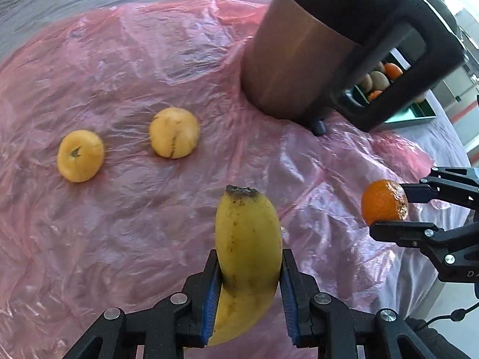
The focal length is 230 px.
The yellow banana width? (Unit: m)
0.028
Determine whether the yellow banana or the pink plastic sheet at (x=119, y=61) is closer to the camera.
yellow banana
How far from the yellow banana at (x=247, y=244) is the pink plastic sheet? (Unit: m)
0.293
